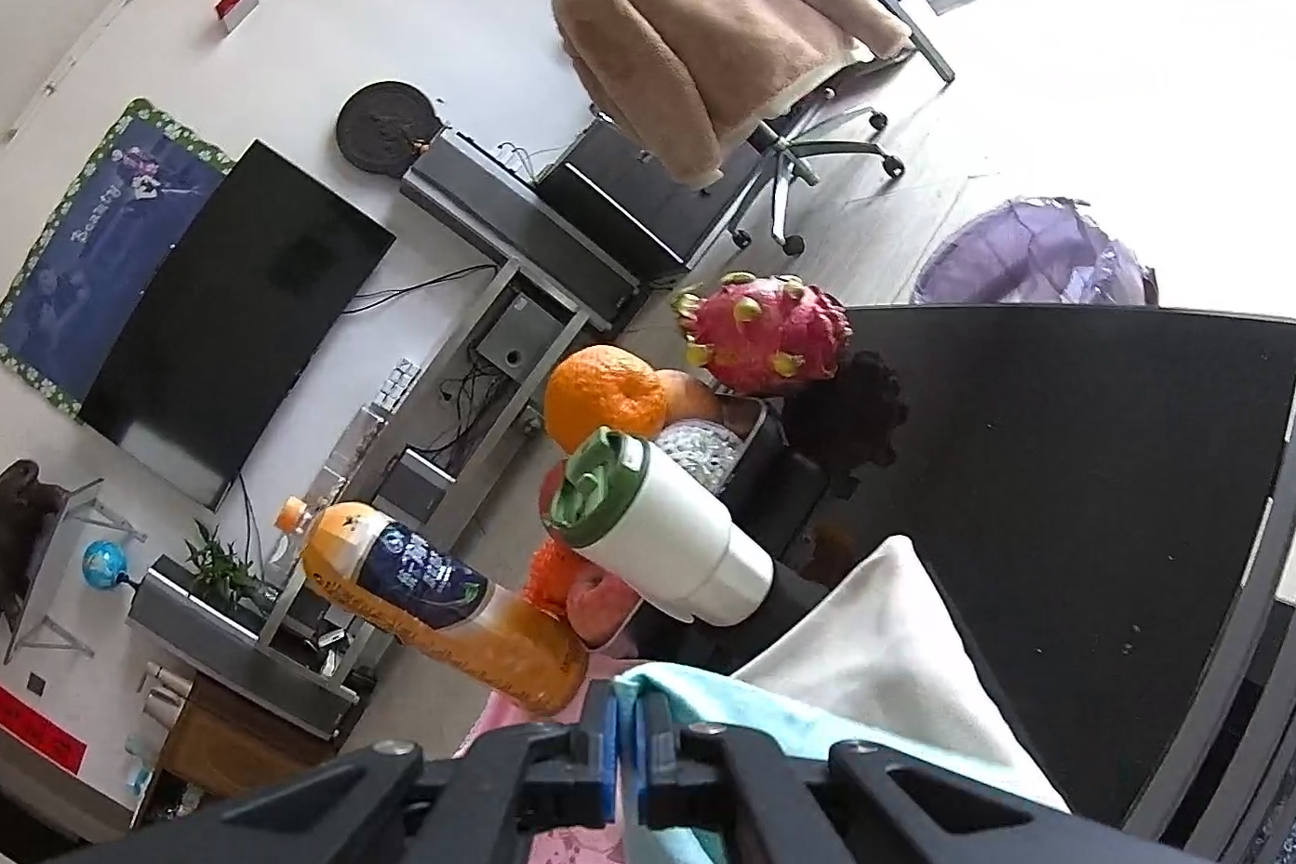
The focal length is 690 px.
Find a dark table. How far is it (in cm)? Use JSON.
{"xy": [1084, 494], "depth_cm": 31.2}
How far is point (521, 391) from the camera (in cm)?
232.0
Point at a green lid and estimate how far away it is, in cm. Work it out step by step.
Location: (601, 490)
Edges: (566, 542), (625, 434)
Span in pixels = √((625 − 566)² + (542 − 434)²) = 123 px
Actual span ≈ 7.8 cm
Depth = focal length × actual span ÷ span in pixels = 690 × 7.8 ÷ 123 = 43.8 cm
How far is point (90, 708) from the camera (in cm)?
218.5
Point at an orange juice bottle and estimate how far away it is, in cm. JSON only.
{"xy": [442, 615], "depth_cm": 54.6}
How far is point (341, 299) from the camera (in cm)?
223.0
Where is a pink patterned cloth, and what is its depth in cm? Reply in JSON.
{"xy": [572, 857], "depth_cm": 47.6}
